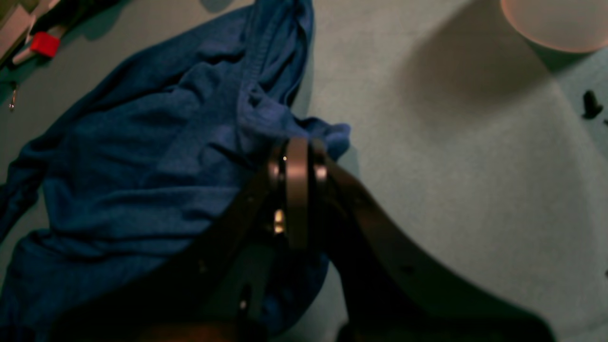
1. Could you work out the distance between point (350, 34) and point (361, 96)?
(a) 117 millimetres
(b) 57 millimetres
b
2. Based on this photo, what's the distance between point (552, 154) and point (584, 327)?
(a) 92 millimetres
(b) 22 millimetres
(c) 45 millimetres
(d) 11 millimetres
a
3. Depth estimate for point (584, 327), please.
(a) 32 millimetres
(b) 129 millimetres
(c) 64 millimetres
b
